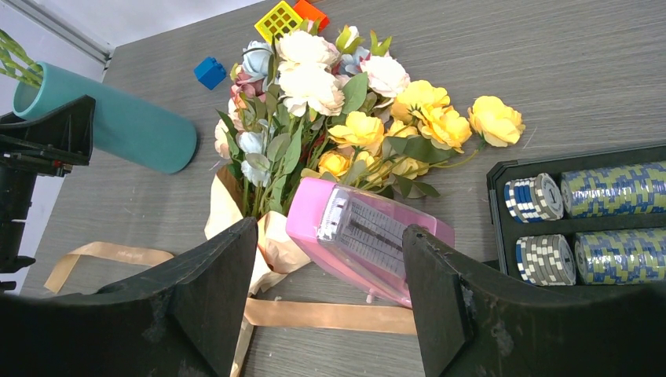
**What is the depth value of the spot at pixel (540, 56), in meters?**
Approximately 0.377 m.

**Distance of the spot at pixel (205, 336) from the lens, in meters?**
Around 0.091 m.

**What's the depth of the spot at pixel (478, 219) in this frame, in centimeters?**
Looks like 34.7 cm.

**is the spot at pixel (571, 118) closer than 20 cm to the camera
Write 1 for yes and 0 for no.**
0

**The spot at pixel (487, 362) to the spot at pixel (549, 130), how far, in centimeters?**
Best guess: 35.1 cm.

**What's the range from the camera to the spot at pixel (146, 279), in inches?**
The camera is 3.2 in from the spot at pixel (146, 279).

